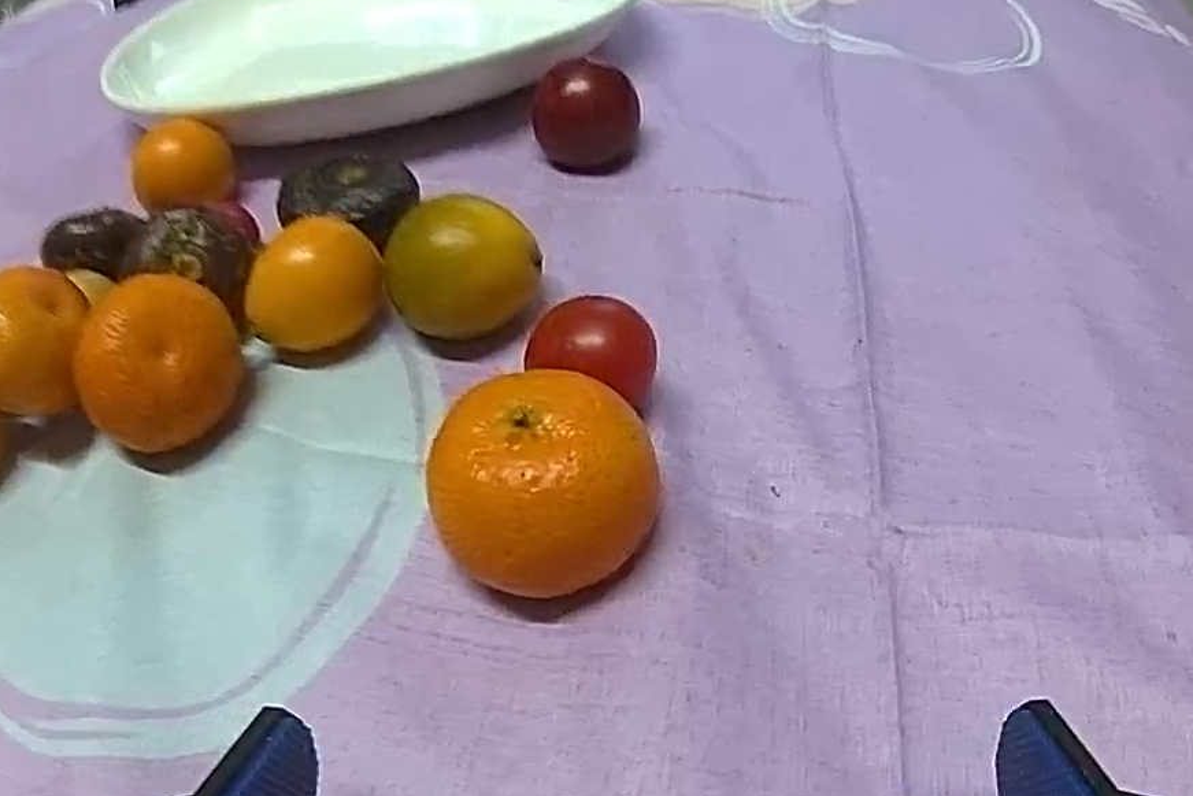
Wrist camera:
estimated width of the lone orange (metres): 0.044
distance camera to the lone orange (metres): 0.147
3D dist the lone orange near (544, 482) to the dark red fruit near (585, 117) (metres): 0.167
